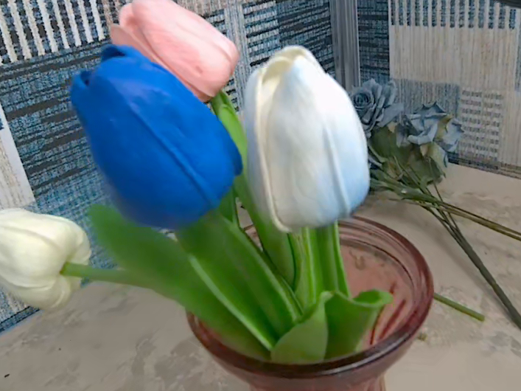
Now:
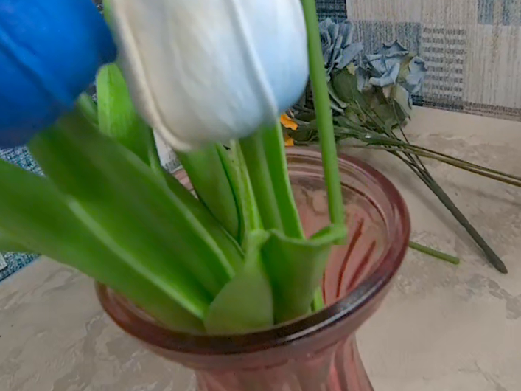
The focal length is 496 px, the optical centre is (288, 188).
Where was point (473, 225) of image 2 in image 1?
[500, 284]
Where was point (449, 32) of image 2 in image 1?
[487, 96]
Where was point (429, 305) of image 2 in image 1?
[453, 358]
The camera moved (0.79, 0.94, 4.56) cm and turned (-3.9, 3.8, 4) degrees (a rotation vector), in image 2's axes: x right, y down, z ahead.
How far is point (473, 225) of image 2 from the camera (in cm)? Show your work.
In image 1: (500, 284)
Lens distortion: small, but non-square pixels can throw off triangulation
Depth by eye: about 49.3 cm
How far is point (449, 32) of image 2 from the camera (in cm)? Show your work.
In image 1: (487, 96)
Lens distortion: small, but non-square pixels can throw off triangulation
Depth by eye: about 72.8 cm
